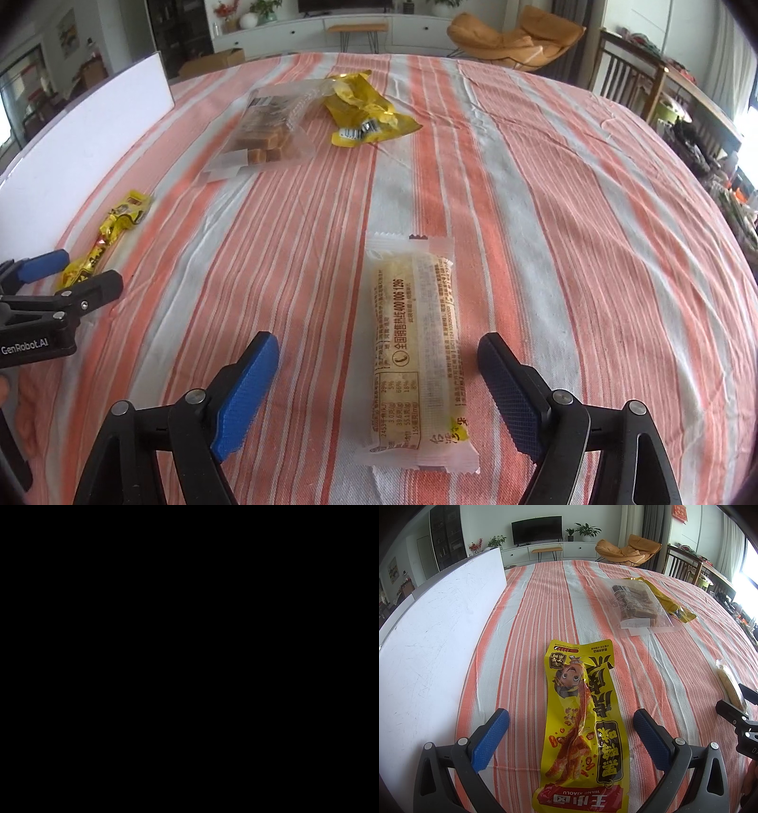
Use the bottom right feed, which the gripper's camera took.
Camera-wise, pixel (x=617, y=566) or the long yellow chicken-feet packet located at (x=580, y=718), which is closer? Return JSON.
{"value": "long yellow chicken-feet packet located at (x=580, y=718)"}
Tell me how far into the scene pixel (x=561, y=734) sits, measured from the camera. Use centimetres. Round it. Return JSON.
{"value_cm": 9}
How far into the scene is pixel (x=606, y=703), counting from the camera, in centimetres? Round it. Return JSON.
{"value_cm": 10}
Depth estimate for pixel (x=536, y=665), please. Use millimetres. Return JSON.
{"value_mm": 140}
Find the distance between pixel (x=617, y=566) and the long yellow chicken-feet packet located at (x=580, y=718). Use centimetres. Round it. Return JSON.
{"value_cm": 48}
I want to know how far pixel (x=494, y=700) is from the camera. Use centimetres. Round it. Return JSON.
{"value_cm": 12}
